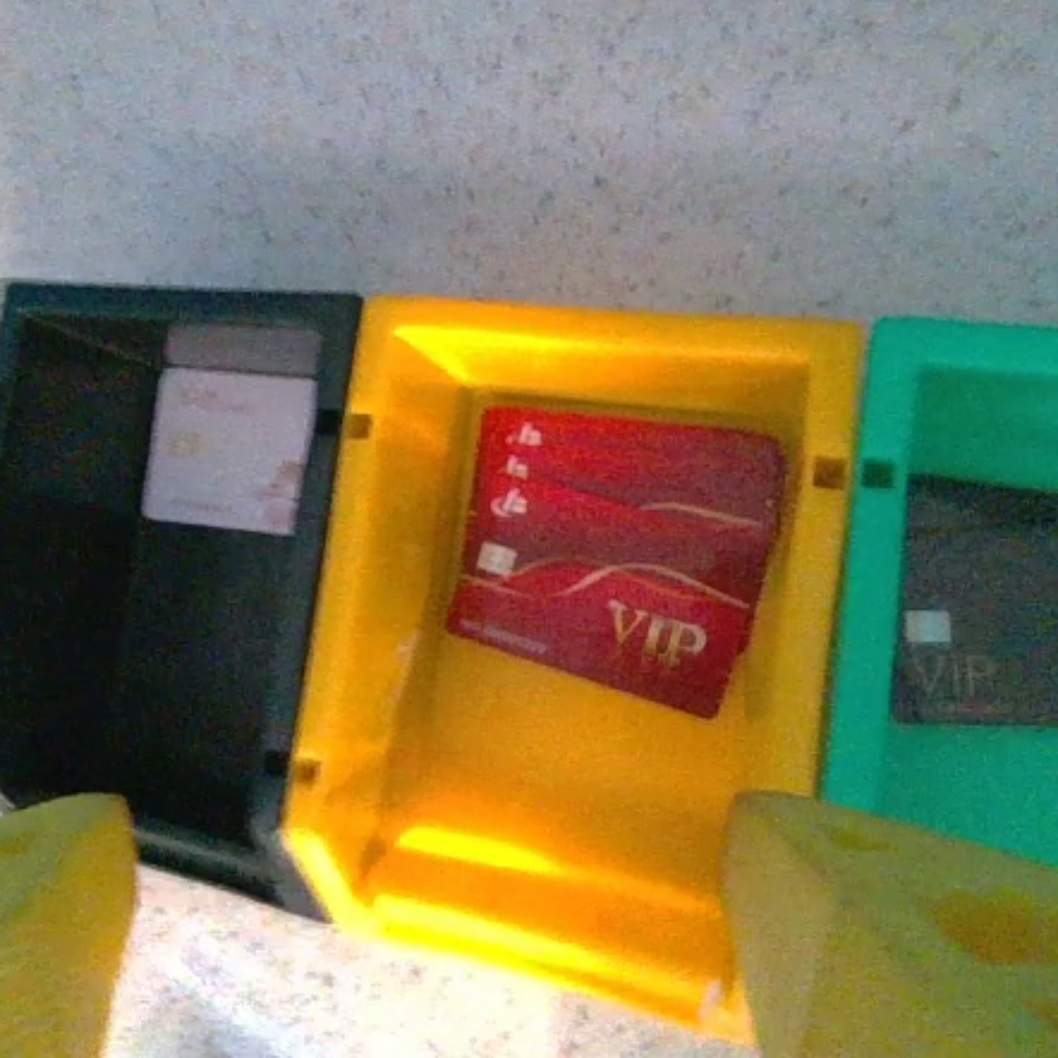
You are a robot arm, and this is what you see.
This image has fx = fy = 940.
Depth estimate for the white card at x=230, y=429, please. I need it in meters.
~0.33 meters
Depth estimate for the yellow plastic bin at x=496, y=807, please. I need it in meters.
~0.29 meters
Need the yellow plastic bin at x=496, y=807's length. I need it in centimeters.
~18 centimeters
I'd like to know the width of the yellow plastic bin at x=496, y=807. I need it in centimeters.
~12 centimeters
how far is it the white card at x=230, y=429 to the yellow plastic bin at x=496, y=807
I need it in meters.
~0.16 meters
